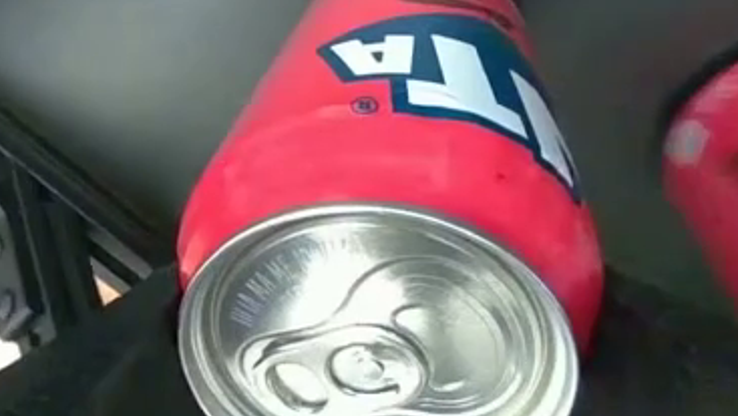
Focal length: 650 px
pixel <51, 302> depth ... 0.191 meters
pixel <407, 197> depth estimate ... 0.083 meters
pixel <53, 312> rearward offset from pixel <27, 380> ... 0.126 meters
